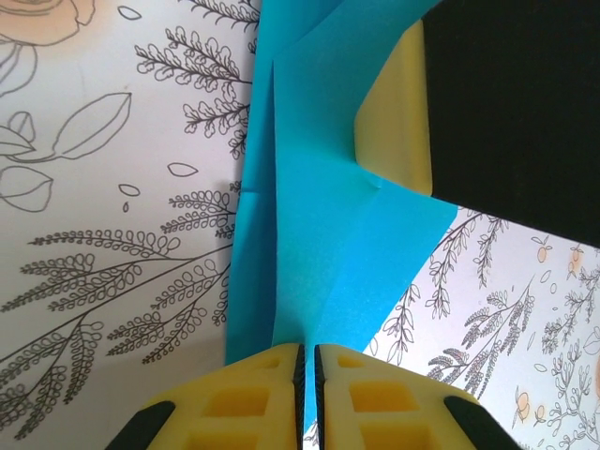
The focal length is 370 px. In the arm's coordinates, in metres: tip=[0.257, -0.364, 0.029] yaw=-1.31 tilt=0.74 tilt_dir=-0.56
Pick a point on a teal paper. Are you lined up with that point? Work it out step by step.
Teal paper: at (319, 235)
Going straight down, the gripper lands at: (285, 347)
Gap right in the image ≈ 0.010 m
Gap up in the image ≈ 0.031 m
Image right, in the arm's axes = (cos(yaw), sin(yaw)) = (cos(-1.31), sin(-1.31)) = (0.258, -0.966)
Image up, in the arm's axes = (-sin(yaw), cos(yaw)) = (0.966, 0.258)
Move = gap right * image right + gap up * image up = 0.010 * (0.258, -0.966) + 0.031 * (0.966, 0.258) = (0.033, -0.002) m
New position = tip + move = (0.257, -0.364) + (0.033, -0.002) = (0.290, -0.366) m
Length of the move = sqrt(0.033^2 + (-0.002)^2) = 0.033 m
Lined up (within 0.02 m)? 0.033 >= 0.02, so no
